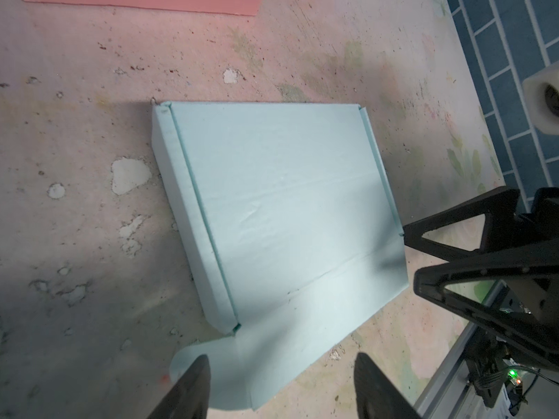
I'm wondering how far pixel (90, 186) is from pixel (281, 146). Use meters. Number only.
0.103
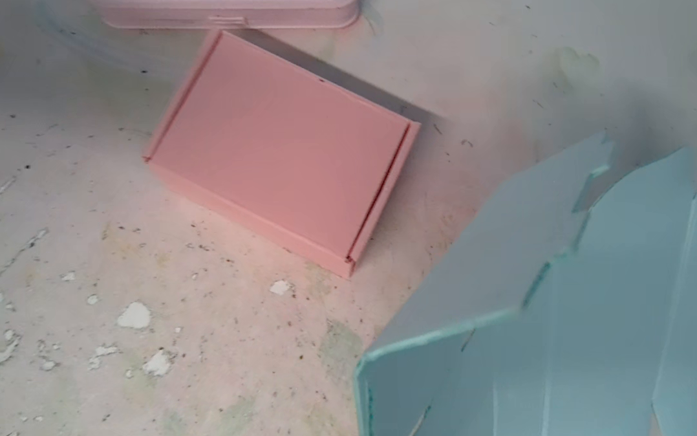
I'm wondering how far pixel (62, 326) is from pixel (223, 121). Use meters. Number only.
0.173
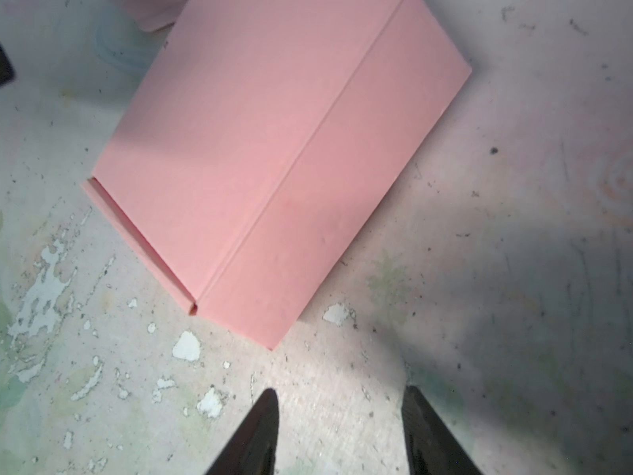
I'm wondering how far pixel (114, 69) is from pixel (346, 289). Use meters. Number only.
0.247
